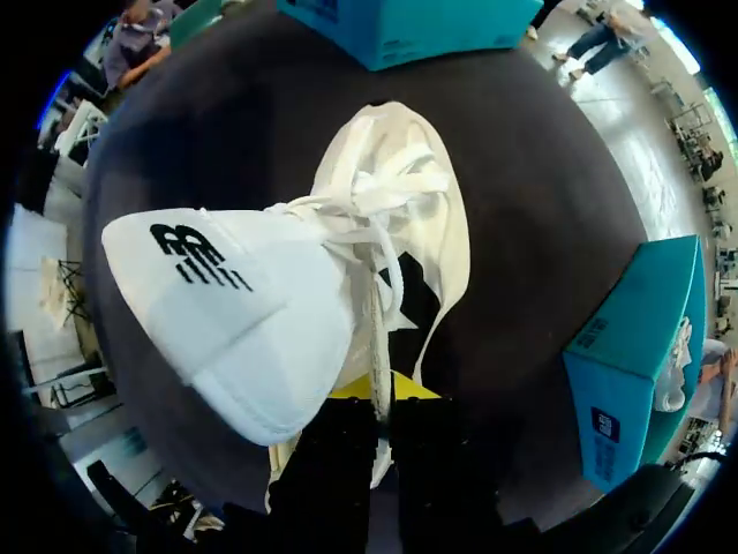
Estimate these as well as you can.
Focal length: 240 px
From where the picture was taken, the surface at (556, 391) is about 23.0 cm away.
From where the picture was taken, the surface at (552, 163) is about 23.0 cm away.
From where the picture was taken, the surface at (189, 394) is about 20.6 cm away.
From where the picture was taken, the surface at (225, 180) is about 20.9 cm away.
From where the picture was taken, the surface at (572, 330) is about 23.1 cm away.
